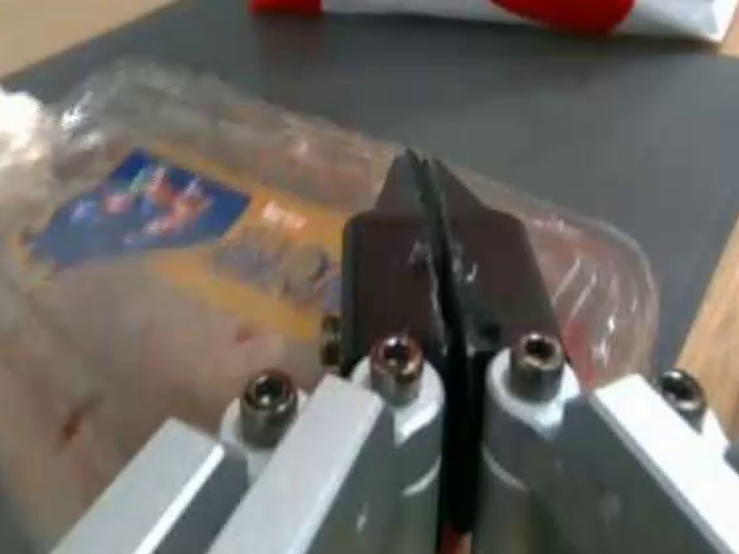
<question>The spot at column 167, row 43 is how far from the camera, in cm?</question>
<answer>Roughly 39.2 cm.</answer>
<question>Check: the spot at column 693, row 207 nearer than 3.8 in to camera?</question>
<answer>No</answer>
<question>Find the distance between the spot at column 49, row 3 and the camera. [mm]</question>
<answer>Depth: 507 mm.</answer>
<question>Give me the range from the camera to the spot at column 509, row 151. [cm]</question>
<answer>Roughly 24.9 cm from the viewpoint.</answer>
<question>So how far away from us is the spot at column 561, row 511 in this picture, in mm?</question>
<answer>The spot at column 561, row 511 sits about 90 mm away.</answer>
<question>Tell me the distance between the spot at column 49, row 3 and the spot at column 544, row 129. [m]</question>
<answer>Close to 0.437 m.</answer>
